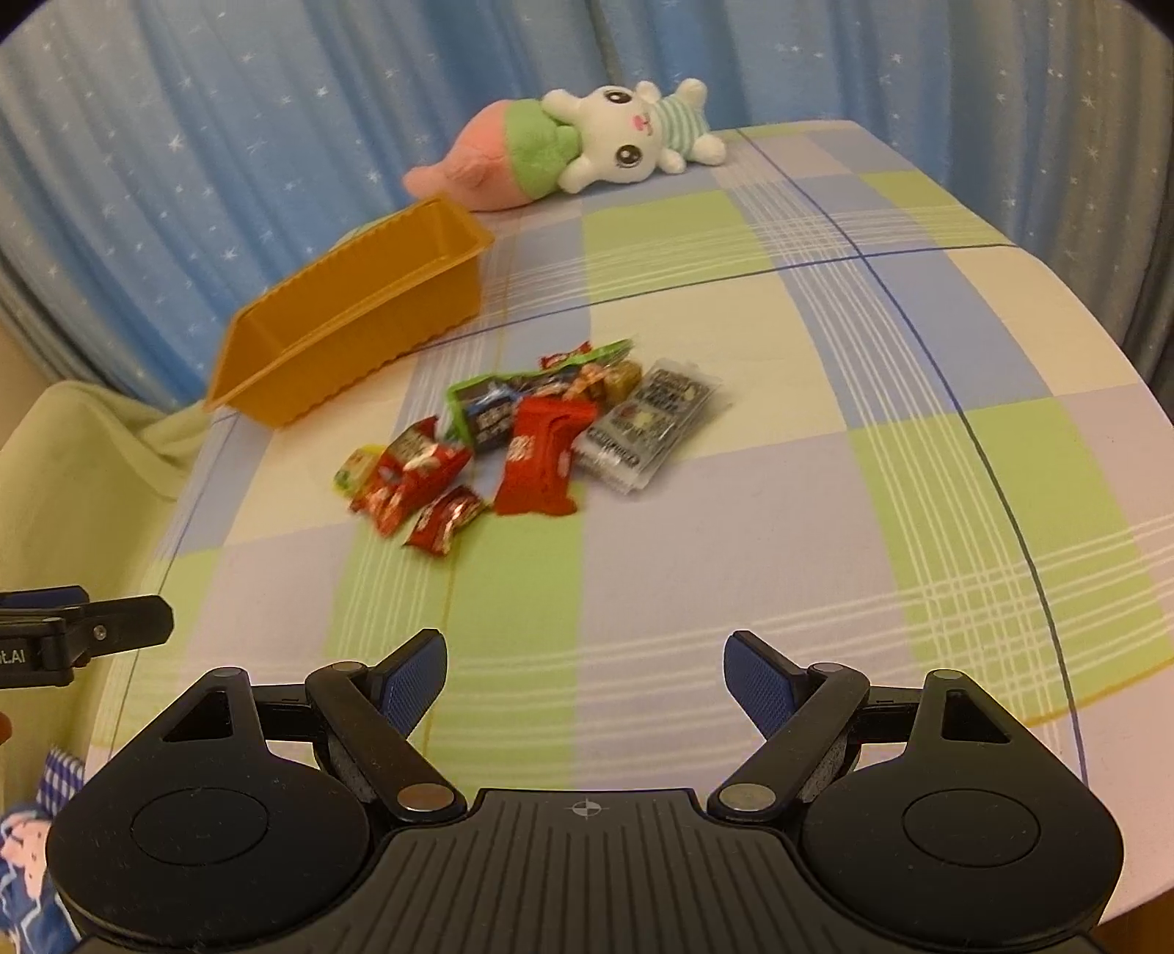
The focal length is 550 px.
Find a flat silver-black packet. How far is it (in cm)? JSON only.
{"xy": [654, 423], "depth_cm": 29.0}
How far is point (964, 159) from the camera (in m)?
0.639
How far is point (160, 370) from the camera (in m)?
1.024
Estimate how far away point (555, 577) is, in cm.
27.4
